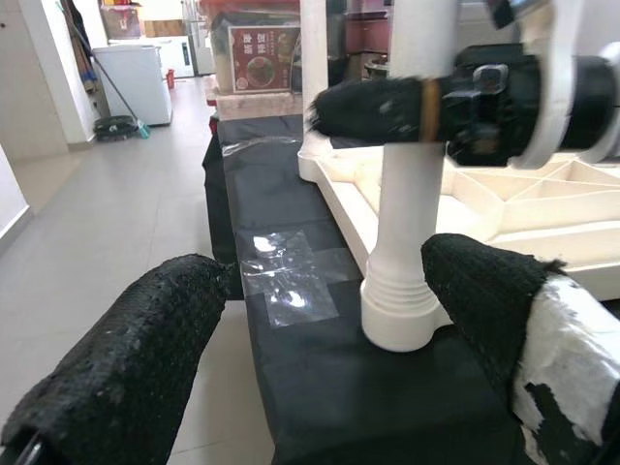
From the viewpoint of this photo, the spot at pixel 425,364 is 268 mm away.
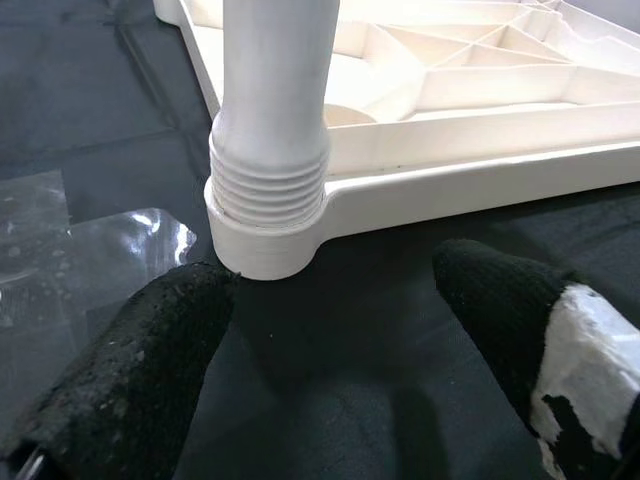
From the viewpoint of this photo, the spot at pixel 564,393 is 62 mm away.
